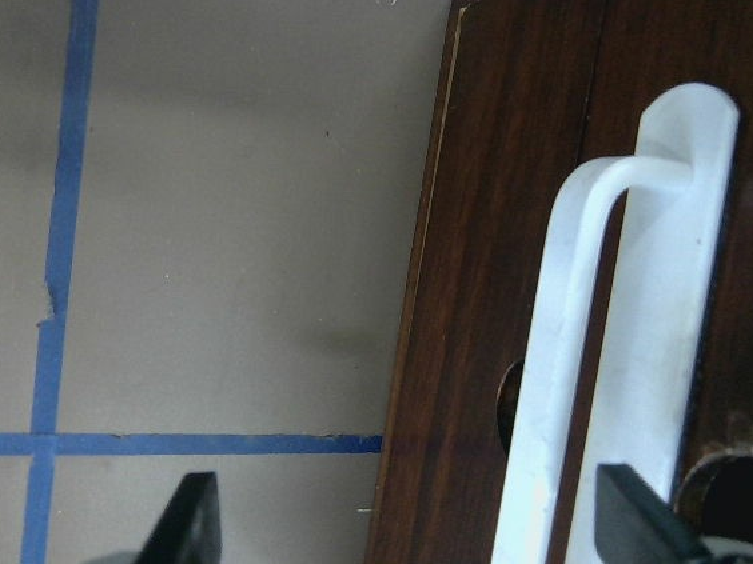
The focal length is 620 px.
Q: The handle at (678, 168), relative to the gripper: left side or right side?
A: Right
